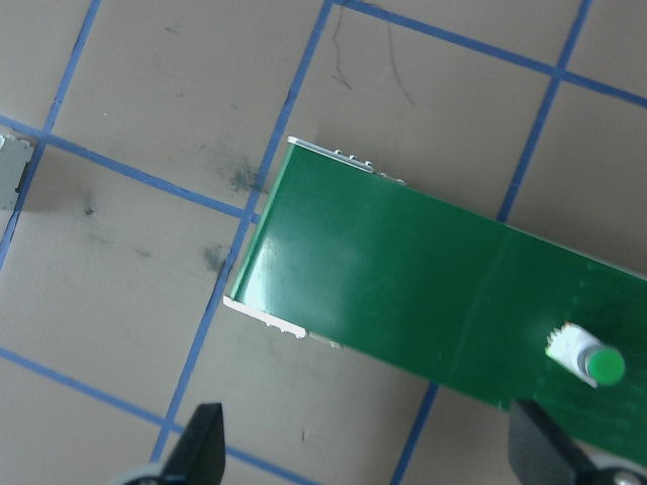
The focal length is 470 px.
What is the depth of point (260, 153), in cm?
48.6
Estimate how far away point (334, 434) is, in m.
0.477
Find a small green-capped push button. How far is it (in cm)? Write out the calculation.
Pixel: (605, 363)
Edge pixels: (592, 352), (620, 379)
Size in the image = √((620 − 592)² + (379 − 352)²) = 39 px
Actual size ≈ 2.7 cm
Distance from the camera = focal length × actual size / size in the image = 470 × 2.7 / 39 = 32.5 cm
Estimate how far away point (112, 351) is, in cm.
49.9
